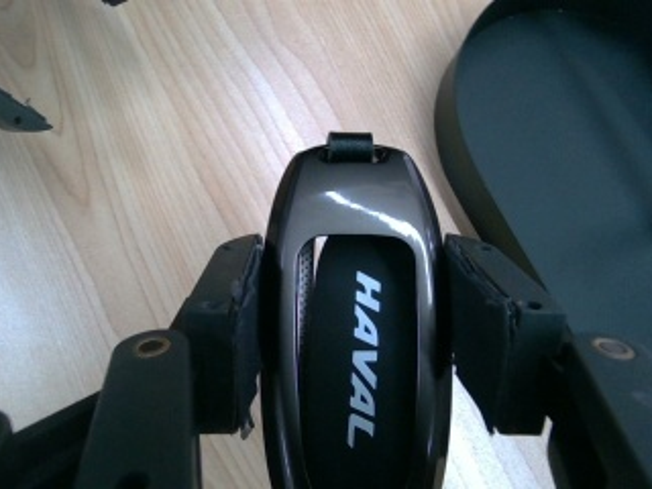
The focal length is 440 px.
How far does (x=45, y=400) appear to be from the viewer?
18.9 cm

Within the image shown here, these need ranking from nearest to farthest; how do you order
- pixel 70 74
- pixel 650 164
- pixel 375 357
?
pixel 375 357 < pixel 70 74 < pixel 650 164

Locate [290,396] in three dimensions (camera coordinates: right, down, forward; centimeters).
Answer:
(-0.7, 3.0, 8.8)

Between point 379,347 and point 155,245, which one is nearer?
point 379,347

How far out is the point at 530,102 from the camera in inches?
9.47

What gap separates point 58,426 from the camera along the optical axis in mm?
61

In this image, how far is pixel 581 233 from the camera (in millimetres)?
229

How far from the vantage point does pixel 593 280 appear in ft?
0.73

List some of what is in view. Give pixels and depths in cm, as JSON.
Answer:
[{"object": "glossy dark key fob", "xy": [353, 337], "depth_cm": 9.0}, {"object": "tray", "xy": [598, 174], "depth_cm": 23.6}]

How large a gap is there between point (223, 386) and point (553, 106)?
23.9cm

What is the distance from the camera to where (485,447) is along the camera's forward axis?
203 millimetres

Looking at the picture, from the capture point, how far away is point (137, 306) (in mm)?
200

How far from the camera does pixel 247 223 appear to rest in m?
0.21

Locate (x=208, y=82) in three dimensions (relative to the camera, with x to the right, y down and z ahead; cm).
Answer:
(-6.0, -8.3, 22.6)

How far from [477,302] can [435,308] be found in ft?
0.04

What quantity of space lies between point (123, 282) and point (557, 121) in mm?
237

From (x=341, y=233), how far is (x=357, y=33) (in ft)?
0.61
